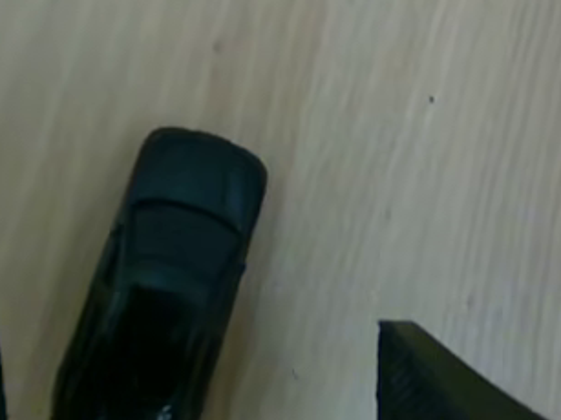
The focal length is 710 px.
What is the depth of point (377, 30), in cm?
17.1
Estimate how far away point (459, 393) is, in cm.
8.7
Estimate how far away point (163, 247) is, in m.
0.134
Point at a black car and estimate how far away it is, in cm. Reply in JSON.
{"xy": [159, 300], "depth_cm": 13.0}
